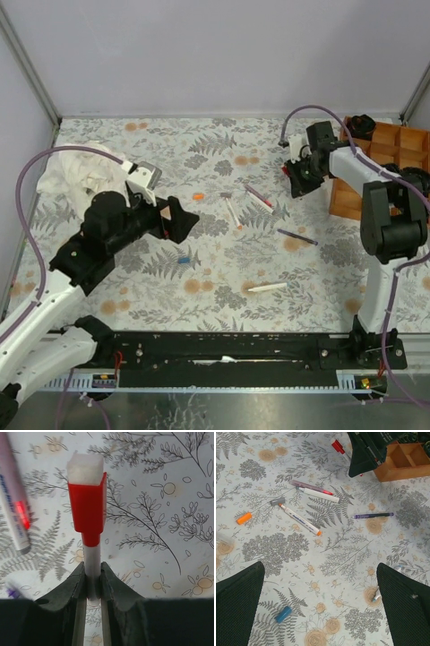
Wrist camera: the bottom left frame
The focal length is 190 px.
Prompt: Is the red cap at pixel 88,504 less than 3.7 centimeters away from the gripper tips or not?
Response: No.

